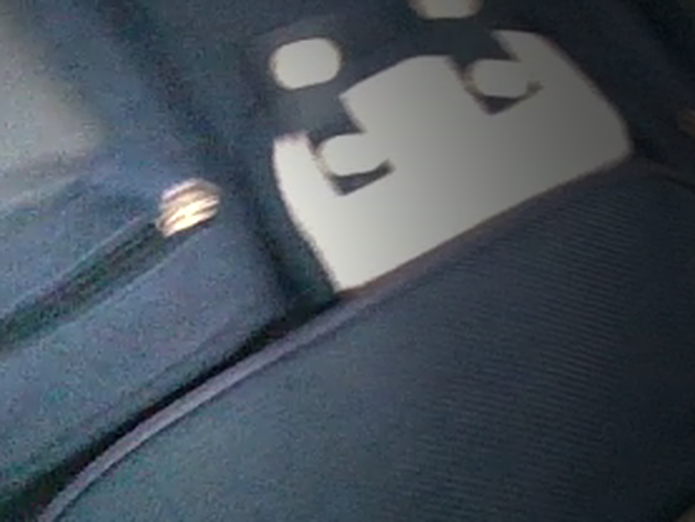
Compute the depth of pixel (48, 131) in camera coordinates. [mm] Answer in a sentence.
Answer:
The distance from the camera to pixel (48, 131) is 300 millimeters.
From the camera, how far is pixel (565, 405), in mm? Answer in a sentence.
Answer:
The distance from the camera to pixel (565, 405) is 270 millimeters.
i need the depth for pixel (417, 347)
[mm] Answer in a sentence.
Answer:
The picture puts pixel (417, 347) at a depth of 275 millimeters.
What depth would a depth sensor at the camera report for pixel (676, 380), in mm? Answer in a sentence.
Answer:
The range from the camera to pixel (676, 380) is 277 millimeters.
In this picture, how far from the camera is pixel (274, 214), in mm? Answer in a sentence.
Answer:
By my estimate, pixel (274, 214) is 298 millimeters from the camera.
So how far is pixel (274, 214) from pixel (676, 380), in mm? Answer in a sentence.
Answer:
The real-world distance between pixel (274, 214) and pixel (676, 380) is approximately 126 millimeters.
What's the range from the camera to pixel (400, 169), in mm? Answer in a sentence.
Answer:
Seen from the camera, pixel (400, 169) lies at a depth of 309 millimeters.
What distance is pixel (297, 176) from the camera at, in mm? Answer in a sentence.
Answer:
Pixel (297, 176) has a depth from the camera of 305 millimeters.
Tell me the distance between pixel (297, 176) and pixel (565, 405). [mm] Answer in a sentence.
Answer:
The segment joining pixel (297, 176) and pixel (565, 405) has a length of 106 millimeters.
